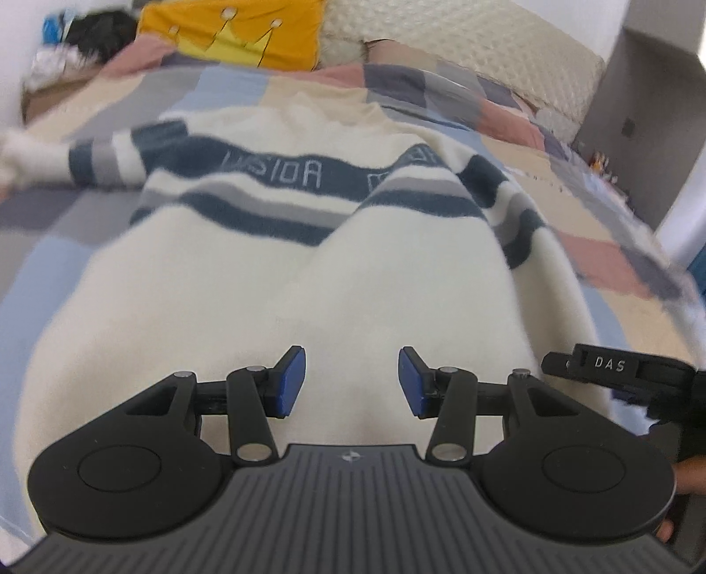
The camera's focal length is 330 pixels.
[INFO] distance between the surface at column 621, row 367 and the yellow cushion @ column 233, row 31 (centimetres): 114
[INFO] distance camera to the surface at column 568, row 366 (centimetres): 18
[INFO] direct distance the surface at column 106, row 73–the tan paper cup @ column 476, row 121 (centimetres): Not in this picture
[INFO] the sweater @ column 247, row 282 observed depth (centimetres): 24
